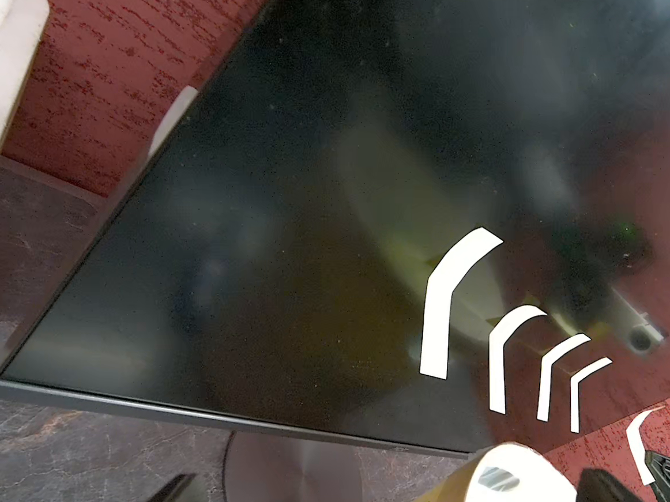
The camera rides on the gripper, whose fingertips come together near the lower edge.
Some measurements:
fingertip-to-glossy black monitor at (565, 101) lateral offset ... Right: 60 mm
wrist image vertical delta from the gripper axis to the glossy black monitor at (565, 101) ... Up: 76 mm
